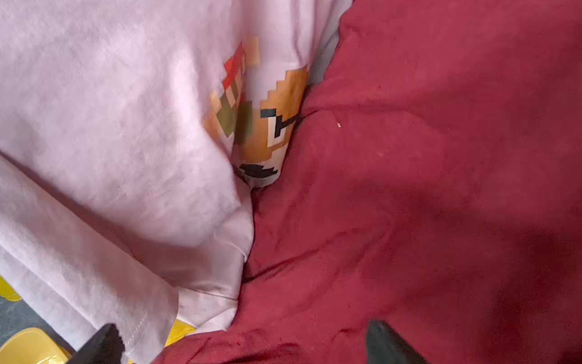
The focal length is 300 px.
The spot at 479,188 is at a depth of 0.239 meters.
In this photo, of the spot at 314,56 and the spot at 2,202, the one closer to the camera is the spot at 2,202.
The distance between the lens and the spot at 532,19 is 0.167 meters.
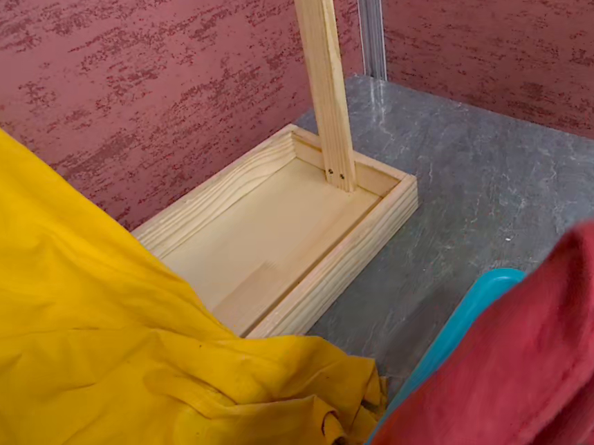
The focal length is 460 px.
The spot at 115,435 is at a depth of 0.444 meters.
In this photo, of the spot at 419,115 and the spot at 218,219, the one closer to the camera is the spot at 218,219.
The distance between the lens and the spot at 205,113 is 0.714 meters.
